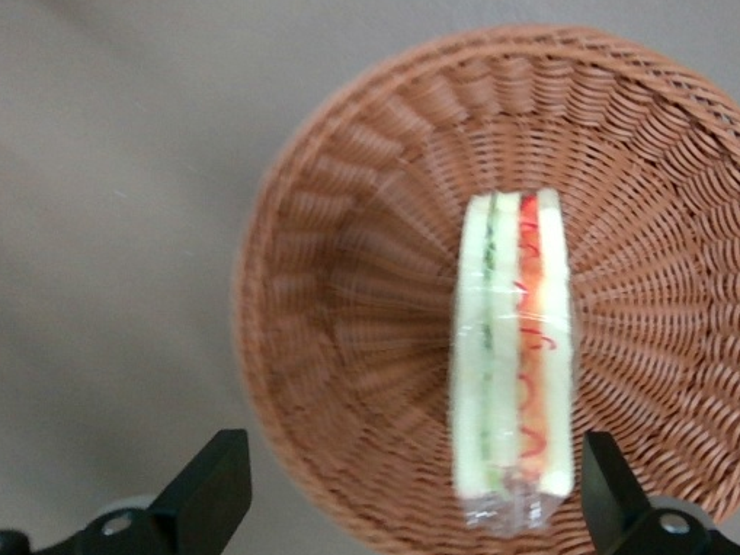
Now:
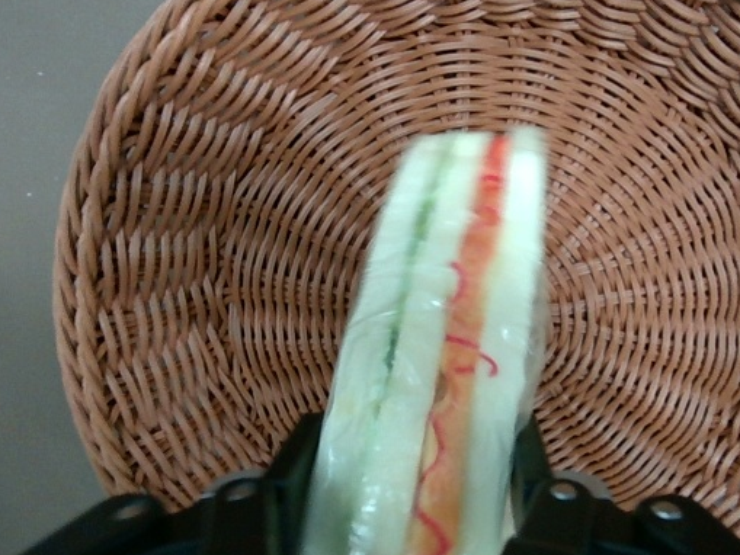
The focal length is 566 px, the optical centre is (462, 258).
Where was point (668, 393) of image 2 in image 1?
[647, 358]
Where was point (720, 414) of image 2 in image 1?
[687, 371]
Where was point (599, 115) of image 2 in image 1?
[584, 172]
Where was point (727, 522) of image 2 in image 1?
[695, 443]
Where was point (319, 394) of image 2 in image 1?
[404, 378]
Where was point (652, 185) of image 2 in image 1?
[624, 216]
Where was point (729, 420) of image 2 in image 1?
[693, 375]
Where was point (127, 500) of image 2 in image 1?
on the gripper
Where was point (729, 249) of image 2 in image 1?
[681, 255]
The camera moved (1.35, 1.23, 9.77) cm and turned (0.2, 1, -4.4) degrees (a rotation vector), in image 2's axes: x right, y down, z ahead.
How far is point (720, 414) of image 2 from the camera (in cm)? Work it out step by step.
Match in image 1: (687, 371)
Lens distortion: small
With the camera's turn undone = (687, 371) rotated by (-0.2, -1, 4.4) degrees = (666, 389)
Disparity in x = 666 - 720 = -54 px
Pixels from centre = 666 - 462 = 204 px
Depth = (focal length · move right - pixels from centre · move ahead) / disparity = (566 · 1.35 - 204 · 9.77) / (-54) = (764.1 - 1993.08) / (-54) = -1228.98 / (-54) = 22.8 cm
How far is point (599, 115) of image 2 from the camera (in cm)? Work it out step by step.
Match in image 1: (584, 172)
Lens distortion: small
With the camera's turn undone = (584, 172) rotated by (-0.2, -1, 4.4) degrees = (580, 184)
Disparity in y = 184 - 115 = 69 px
Pixels from centre = 184 - 258 = -74 px
Depth = (focal length · move down - pixels from centre · move ahead) / disparity = (566 · 1.23 - (-74) · 9.77) / 69 = (696.18 - (-722.98)) / 69 = 1419.16 / 69 = 20.6 cm
